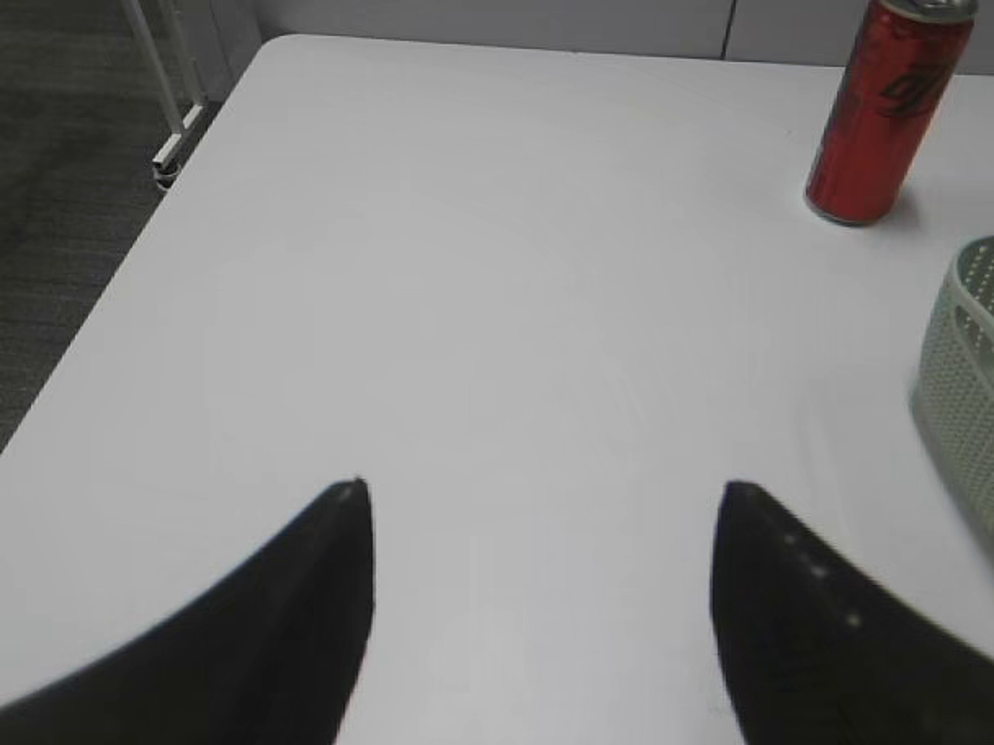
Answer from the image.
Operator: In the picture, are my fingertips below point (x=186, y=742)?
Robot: No.
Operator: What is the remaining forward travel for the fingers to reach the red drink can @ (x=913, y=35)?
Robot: Around 361 millimetres to go.
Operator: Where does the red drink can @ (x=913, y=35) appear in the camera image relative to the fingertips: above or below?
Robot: In the camera image, the red drink can @ (x=913, y=35) is above the fingertips.
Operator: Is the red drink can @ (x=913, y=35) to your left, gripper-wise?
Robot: no
